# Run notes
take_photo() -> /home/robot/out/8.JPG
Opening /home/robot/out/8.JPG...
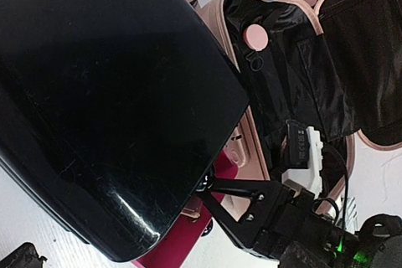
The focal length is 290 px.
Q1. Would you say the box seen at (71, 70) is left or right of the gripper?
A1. Left.

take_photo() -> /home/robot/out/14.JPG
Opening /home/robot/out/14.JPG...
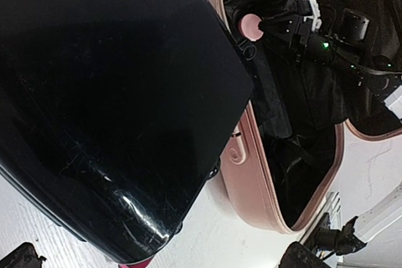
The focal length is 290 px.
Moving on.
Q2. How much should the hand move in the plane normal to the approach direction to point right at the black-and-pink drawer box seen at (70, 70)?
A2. Left by 0.042 m / up by 0.052 m.

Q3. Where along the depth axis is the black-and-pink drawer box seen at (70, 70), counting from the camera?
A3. 0.127 m.

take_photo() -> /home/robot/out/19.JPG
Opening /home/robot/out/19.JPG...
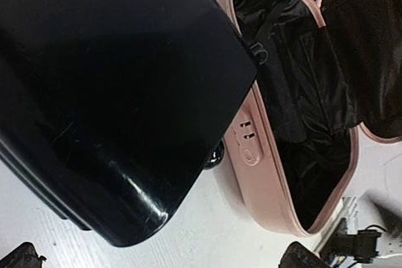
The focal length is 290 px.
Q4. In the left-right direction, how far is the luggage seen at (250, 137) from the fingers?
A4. Right by 0.111 m.

